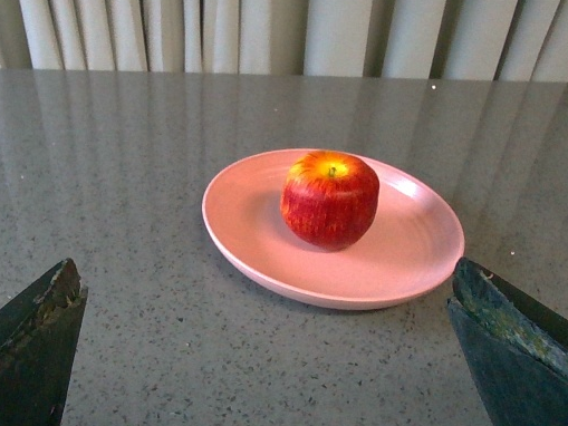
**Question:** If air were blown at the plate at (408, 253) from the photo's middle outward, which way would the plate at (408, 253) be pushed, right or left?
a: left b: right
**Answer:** b

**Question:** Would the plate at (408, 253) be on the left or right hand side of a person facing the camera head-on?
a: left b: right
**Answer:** a

